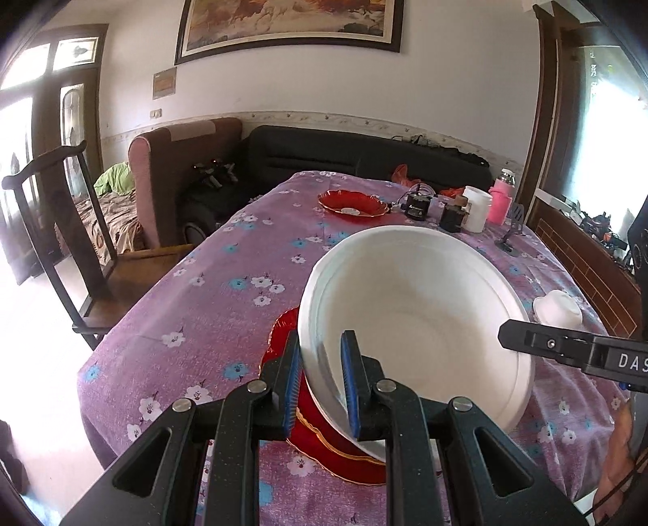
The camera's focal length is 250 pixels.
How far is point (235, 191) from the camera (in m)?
1.411
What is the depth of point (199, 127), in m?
1.210
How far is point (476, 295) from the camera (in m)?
0.154
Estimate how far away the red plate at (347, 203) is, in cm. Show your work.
Real size ~ 16.4 cm
Edges: (318, 200), (388, 209)
Size in the image = sqrt((388 - 318)**2 + (209 - 200)**2) = 71 px
Depth = focal length * real size / size in the image = 250 * 16.4 / 71 = 57.7 cm
